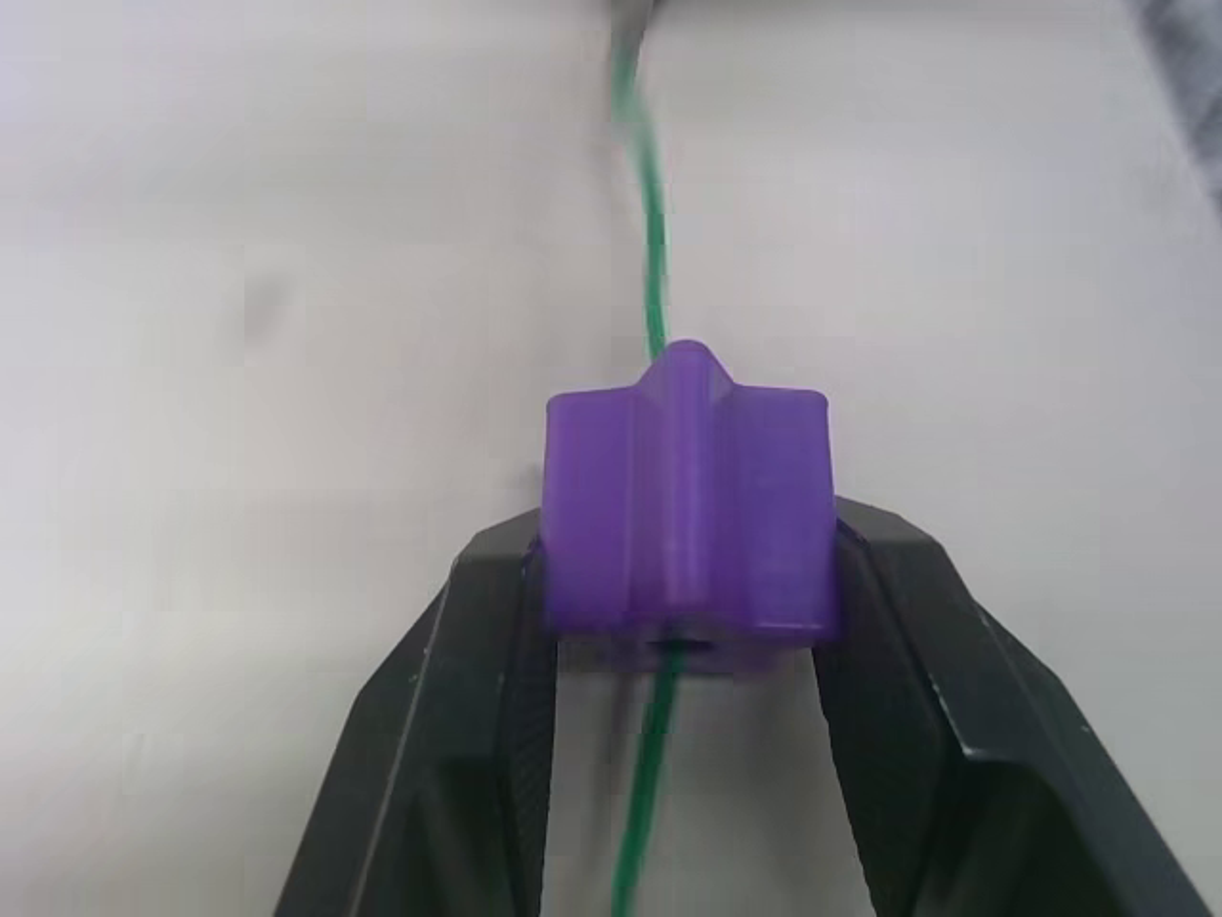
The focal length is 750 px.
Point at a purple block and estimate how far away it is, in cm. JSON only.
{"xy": [690, 511], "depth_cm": 7.3}
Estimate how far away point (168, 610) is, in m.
0.10
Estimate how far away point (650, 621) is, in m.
0.07
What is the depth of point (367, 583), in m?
0.10
